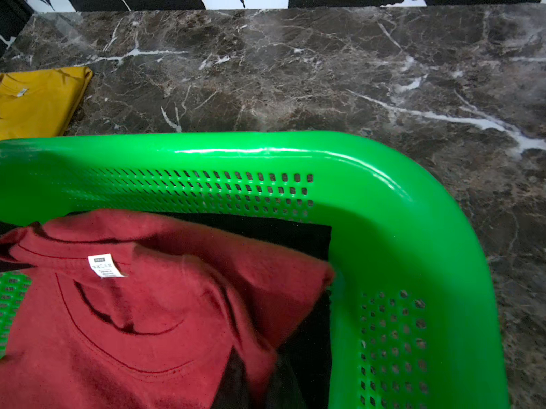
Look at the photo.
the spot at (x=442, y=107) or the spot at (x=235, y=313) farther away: The spot at (x=442, y=107)
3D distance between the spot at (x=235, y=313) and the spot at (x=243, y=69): 29 cm
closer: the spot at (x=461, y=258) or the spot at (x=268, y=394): The spot at (x=268, y=394)
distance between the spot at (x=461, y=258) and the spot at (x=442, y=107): 19 cm
